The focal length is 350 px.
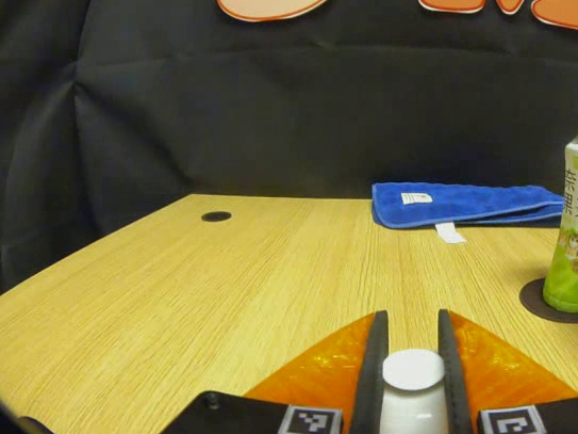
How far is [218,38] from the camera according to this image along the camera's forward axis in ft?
1.813

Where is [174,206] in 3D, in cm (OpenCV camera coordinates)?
(-24.0, -1.7, 67.7)

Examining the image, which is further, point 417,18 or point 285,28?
point 285,28

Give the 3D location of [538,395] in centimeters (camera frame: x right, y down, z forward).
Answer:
(6.6, 6.6, 6.9)

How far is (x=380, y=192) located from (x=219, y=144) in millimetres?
330

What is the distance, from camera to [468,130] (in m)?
0.504

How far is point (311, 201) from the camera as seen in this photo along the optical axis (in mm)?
668

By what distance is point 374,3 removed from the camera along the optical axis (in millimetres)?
456

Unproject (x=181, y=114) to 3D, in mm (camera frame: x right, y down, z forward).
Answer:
(-227, -214, 633)

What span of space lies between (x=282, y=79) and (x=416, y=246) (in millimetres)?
399

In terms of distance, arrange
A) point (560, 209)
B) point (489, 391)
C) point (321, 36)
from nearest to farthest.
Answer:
point (489, 391), point (560, 209), point (321, 36)

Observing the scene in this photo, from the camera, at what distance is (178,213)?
630 millimetres

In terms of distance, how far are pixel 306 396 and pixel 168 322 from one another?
0.798 feet

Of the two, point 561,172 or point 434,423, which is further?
point 561,172

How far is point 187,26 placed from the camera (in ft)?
1.802

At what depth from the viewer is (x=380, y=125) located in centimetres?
55.7

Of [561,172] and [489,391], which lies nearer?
[489,391]

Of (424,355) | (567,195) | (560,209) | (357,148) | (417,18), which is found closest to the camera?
(424,355)

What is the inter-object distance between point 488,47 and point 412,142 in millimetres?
234

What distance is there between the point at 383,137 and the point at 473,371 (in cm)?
53.4

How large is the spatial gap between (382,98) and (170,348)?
0.517 metres

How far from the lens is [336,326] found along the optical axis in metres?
0.290

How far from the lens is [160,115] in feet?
2.087
